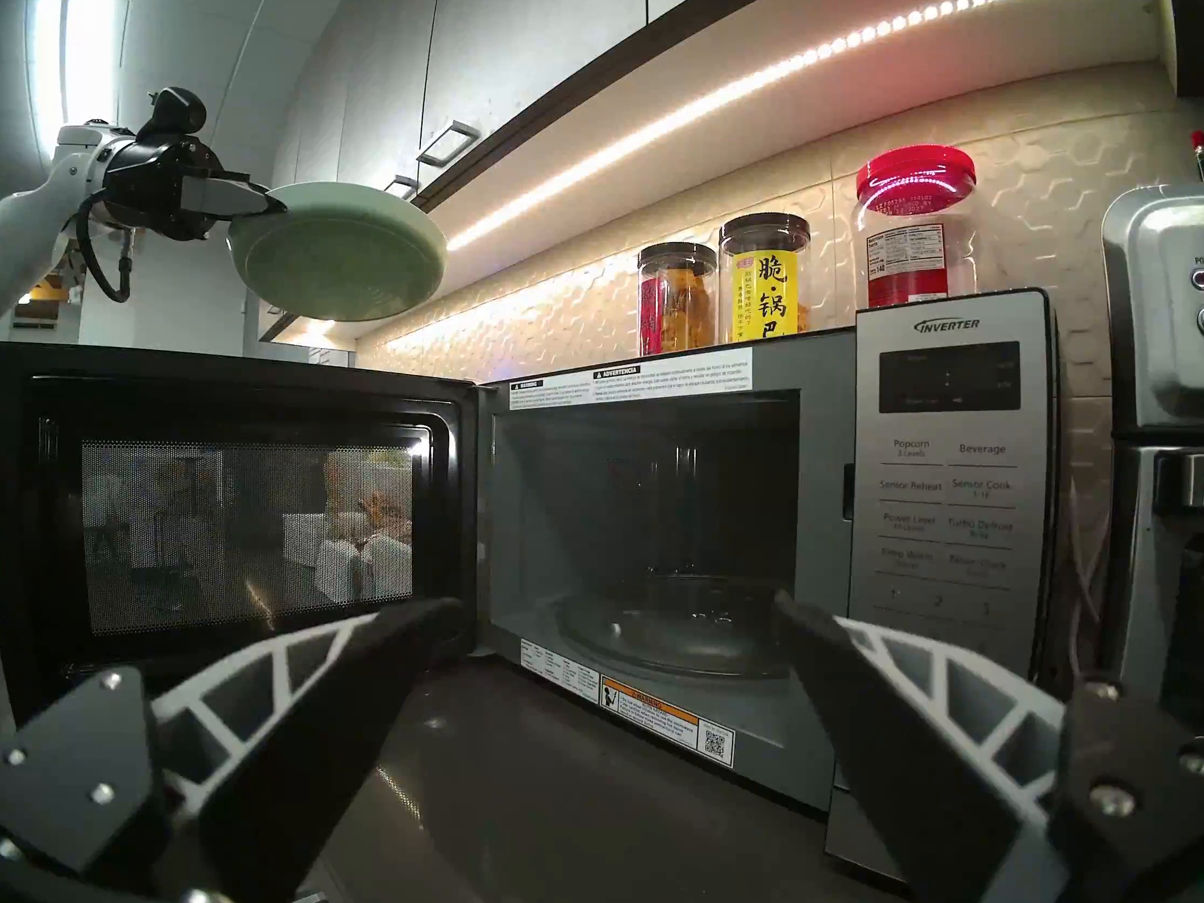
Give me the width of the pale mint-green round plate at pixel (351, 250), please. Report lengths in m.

~0.169 m

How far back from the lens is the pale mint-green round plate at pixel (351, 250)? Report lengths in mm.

~398 mm

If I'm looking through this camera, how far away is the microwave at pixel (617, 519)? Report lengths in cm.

~71.3 cm

